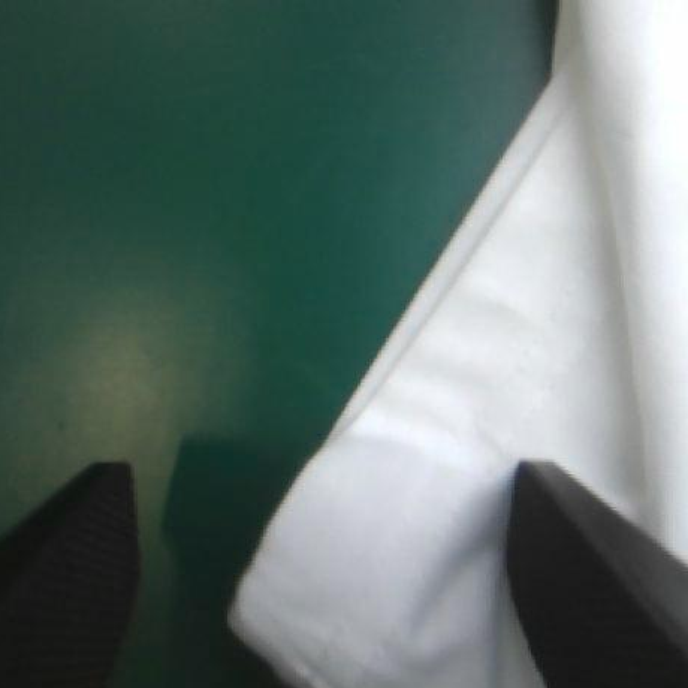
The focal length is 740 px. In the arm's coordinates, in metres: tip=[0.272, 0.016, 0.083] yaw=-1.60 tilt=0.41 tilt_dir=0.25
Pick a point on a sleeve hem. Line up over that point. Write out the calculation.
Sleeve hem: pixel (344, 600)
Spot straight below the gripper: (337, 506)
Gap right in the picture ≈ 0.001 m
Gap up in the picture ≈ -0.016 m
Picture right, in the arm's axes = (cos(yaw), sin(yaw)) = (cos(-1.60), sin(-1.60)) = (-0.029, -1.000)
Picture up, in the arm's axes = (-sin(yaw), cos(yaw)) = (1.000, -0.029)
Move = gap right × picture right + gap up × picture up = 0.001 × (-0.029, -1.000) + (-0.016) × (1.000, -0.029) = (-0.016, -0.001) m
Target = tip + move = (0.272, 0.016) + (-0.016, -0.001) = (0.256, 0.015) m
Length of the move = √((-0.016)² + (-0.001)²) = 0.016 m
Lined up before moving (within 0.02 m)? 0.016 < 0.02, so yes
